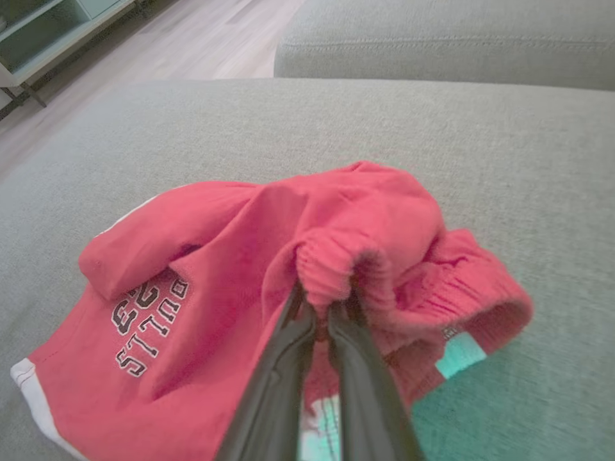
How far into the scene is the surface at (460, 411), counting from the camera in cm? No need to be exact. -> roughly 12 cm
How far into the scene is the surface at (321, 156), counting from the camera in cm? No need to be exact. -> roughly 25 cm
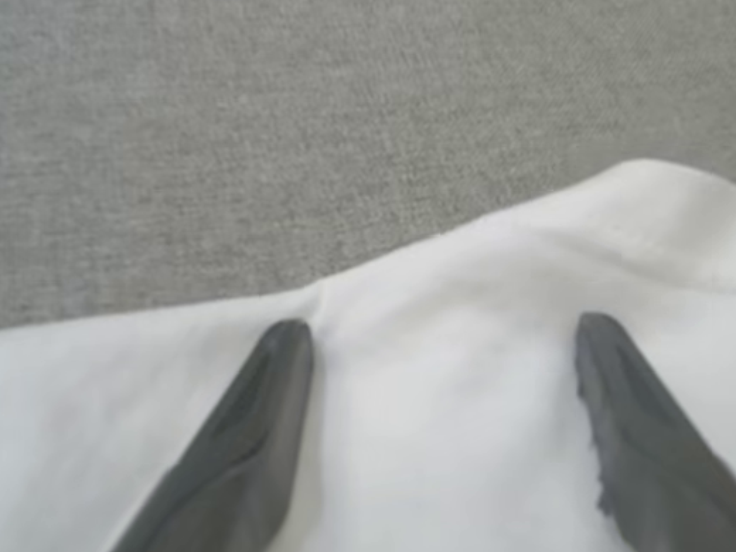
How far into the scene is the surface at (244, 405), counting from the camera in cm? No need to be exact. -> roughly 9 cm
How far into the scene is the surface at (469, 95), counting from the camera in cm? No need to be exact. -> roughly 12 cm
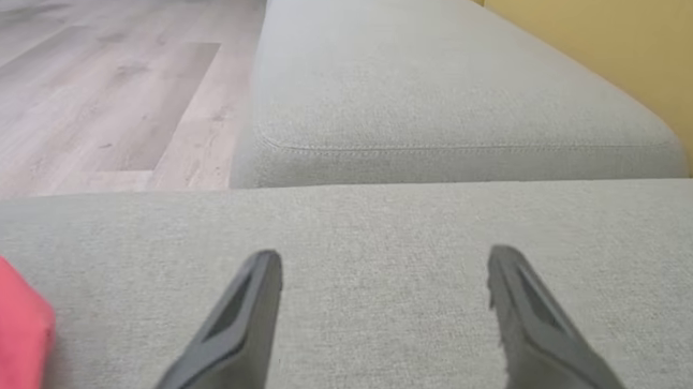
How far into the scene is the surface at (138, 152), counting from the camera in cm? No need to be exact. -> roughly 134 cm
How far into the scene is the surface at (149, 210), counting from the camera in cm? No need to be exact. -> roughly 39 cm
